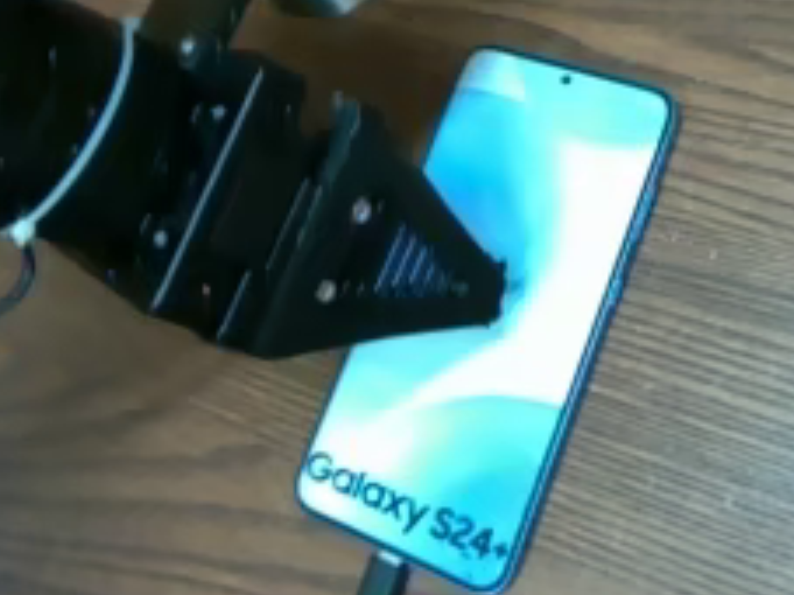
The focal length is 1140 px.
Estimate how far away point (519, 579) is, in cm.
32.7
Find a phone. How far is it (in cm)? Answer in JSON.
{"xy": [442, 428], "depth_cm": 34.5}
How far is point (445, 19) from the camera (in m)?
0.399
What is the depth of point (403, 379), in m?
0.355
